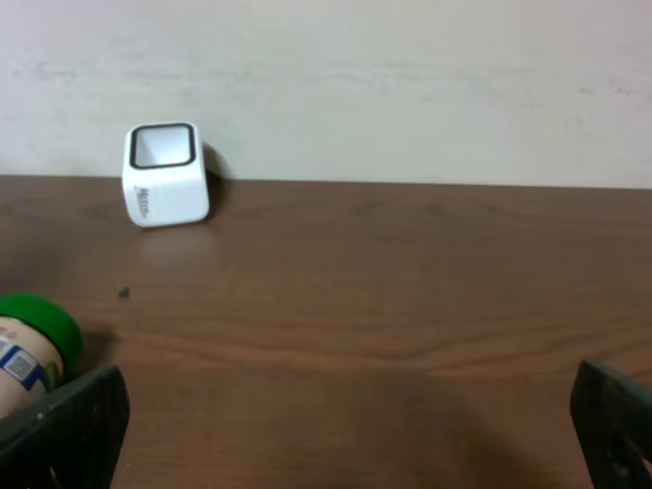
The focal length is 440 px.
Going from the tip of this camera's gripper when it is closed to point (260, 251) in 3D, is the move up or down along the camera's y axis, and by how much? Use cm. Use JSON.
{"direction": "up", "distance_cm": 2.7}

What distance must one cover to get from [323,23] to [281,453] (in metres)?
0.454

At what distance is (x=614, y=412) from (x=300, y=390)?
24.3cm

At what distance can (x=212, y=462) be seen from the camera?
0.846ft

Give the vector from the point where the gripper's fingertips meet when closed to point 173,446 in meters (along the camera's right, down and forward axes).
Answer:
(-0.096, 0.087, 0.174)

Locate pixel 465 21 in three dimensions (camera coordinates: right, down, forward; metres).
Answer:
(0.159, -0.254, 0.491)

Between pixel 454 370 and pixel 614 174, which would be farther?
pixel 614 174

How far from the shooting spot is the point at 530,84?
51.9 cm

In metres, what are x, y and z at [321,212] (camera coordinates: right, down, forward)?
(-0.005, -0.038, 0.530)

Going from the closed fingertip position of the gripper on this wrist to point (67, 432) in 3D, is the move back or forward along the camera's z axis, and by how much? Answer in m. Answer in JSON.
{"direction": "back", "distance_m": 0.019}

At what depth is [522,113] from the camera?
0.537 m

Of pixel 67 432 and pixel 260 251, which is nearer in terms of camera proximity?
pixel 67 432

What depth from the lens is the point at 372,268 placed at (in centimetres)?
42.3

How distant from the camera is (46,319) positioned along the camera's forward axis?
0.970ft

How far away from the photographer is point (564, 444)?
257 millimetres

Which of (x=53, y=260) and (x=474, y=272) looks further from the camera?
(x=53, y=260)

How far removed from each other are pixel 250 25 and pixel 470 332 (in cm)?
42.3

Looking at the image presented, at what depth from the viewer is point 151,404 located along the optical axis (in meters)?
0.296

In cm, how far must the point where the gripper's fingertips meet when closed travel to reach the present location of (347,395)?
21.1

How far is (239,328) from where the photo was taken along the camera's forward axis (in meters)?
0.357

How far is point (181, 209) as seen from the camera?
1.630 feet

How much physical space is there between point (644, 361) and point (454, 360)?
13.9 centimetres

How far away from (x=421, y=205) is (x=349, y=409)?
1.028ft

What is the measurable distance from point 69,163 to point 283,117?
0.318m

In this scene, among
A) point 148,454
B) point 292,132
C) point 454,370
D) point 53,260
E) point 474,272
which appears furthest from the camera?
point 292,132

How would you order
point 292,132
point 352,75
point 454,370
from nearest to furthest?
point 454,370 < point 352,75 < point 292,132

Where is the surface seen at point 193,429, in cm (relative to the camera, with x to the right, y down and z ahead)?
(-8.2, 11.6, 27.7)
